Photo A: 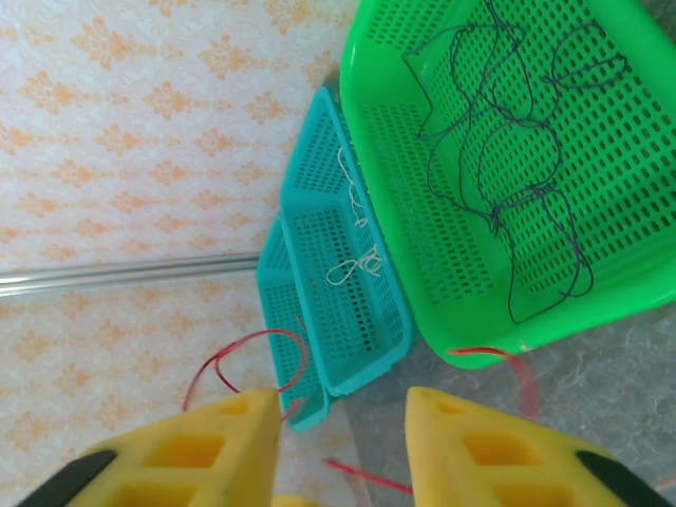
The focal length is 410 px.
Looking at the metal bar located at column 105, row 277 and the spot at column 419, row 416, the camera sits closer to the spot at column 419, row 416.
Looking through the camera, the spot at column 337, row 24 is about 47.9 cm away.
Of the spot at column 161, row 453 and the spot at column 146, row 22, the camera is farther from the spot at column 146, row 22.
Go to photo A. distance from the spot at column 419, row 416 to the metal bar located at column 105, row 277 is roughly 85.2 cm
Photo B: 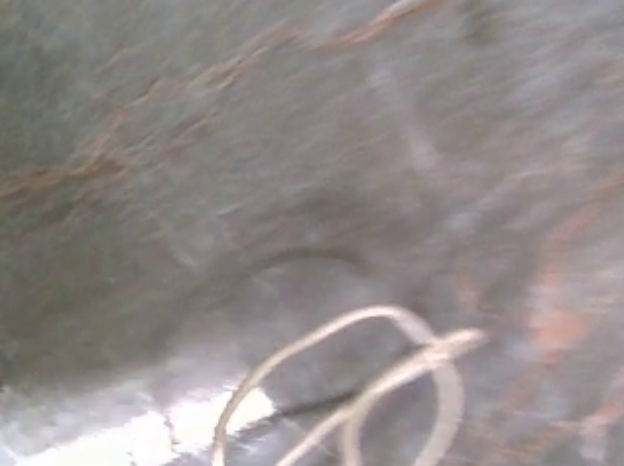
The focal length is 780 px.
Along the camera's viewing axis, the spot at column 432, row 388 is 14.6 cm out.
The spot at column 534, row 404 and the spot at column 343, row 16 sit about 8.6 cm from each other.
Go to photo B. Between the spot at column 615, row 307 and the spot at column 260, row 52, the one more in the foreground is the spot at column 260, row 52.
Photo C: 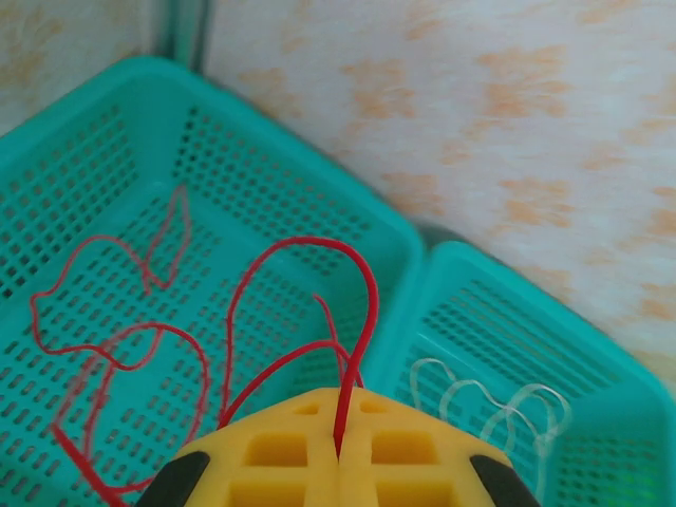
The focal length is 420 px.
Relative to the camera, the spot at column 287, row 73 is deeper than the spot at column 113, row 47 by 4.1 cm.
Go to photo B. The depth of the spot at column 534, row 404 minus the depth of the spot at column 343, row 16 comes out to 3.2 cm.
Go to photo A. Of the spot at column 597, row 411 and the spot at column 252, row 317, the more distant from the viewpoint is the spot at column 252, row 317.
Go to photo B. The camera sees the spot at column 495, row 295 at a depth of 14.8 cm.
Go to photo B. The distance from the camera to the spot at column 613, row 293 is 16.1 cm.
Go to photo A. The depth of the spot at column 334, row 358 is 60.0 cm.
